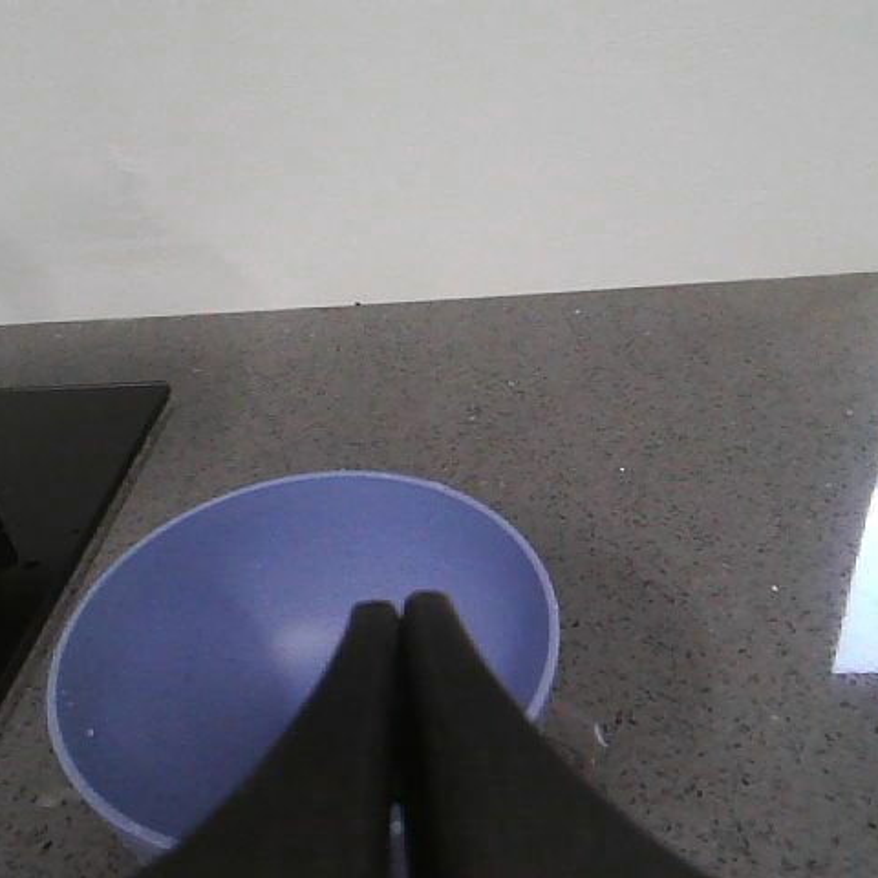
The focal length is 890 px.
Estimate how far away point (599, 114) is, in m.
0.532
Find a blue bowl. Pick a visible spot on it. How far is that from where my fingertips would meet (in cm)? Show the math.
Where the fingertips would meet: at (412, 663), depth ≈ 11.7 cm
Blue bowl: at (194, 650), depth ≈ 30.7 cm
Ahead = object depth - fingertip depth = 30.7 - 11.7 = 19.0 cm
Right of the fingertips ≈ -7.3 cm
Down from the fingertips ≈ 4.7 cm
Total distance = sqrt(ahead^2 + right^2 + down^2) = sqrt(19.0^2 + (-7.3)^2 + 4.7^2) = 20.9 cm
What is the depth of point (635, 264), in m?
0.586
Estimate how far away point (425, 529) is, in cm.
31.9
